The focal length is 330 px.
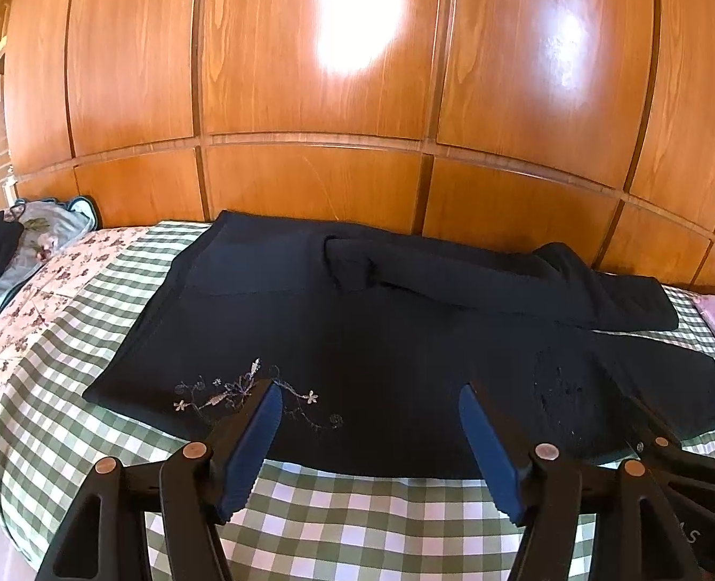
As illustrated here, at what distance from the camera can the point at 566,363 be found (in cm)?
29.9

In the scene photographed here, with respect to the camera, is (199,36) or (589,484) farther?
(199,36)

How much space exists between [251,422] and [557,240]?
60.7 centimetres

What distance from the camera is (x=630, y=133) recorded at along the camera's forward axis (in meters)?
0.374

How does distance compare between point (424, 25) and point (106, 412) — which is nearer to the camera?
point (106, 412)

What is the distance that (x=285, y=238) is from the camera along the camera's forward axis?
41.0 cm

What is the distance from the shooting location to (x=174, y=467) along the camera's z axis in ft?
0.212

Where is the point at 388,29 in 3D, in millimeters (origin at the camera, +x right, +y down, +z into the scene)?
(41, -377, 361)

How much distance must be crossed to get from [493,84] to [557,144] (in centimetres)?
14.7

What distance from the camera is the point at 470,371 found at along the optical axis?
296mm

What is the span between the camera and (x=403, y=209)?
1.748 ft

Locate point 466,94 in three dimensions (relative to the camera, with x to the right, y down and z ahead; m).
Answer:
(0.160, -0.294, 0.407)

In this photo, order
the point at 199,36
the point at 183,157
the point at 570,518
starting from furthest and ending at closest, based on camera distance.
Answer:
1. the point at 183,157
2. the point at 199,36
3. the point at 570,518

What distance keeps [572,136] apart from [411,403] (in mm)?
485

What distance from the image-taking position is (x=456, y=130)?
44.4 centimetres

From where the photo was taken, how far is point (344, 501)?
0.202m

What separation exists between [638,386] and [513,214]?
0.349 metres

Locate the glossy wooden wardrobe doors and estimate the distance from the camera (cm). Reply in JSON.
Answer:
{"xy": [324, 84], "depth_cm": 42.4}
